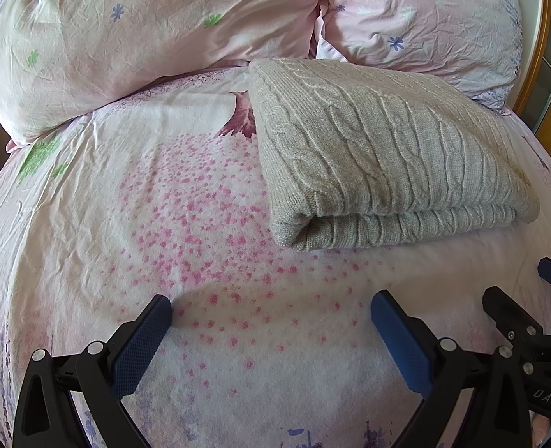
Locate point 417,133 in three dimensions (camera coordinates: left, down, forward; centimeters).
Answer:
(-7.2, -4.6, 10.0)

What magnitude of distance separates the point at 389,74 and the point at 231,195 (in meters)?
0.170

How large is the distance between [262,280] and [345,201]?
0.056m

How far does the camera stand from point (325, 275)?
11.7 centimetres

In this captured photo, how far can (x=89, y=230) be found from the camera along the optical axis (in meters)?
0.135

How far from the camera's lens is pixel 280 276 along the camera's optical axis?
11.9cm

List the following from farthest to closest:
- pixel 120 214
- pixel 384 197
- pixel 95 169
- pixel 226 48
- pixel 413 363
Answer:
pixel 226 48 → pixel 95 169 → pixel 120 214 → pixel 384 197 → pixel 413 363

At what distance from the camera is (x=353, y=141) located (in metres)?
0.102

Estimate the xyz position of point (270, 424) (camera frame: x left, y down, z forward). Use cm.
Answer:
(0.2, 8.7, 7.8)

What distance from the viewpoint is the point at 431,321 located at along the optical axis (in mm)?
102

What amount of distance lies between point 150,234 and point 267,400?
11.3 cm

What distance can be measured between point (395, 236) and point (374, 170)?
4.3 centimetres

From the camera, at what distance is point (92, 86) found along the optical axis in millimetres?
198

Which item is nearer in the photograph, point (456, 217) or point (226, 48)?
point (456, 217)

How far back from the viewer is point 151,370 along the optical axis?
3.51 inches

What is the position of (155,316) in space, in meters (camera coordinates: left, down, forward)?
(0.052, 0.040, 0.090)

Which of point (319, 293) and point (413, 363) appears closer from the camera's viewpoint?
point (413, 363)

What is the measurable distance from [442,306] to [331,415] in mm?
83

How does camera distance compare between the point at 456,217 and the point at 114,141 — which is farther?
the point at 114,141

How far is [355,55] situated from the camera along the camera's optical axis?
25.3 cm

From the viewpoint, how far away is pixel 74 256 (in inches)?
4.82

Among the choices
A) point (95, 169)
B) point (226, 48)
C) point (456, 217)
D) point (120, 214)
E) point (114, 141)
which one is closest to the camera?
point (456, 217)

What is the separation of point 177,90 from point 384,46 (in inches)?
10.88
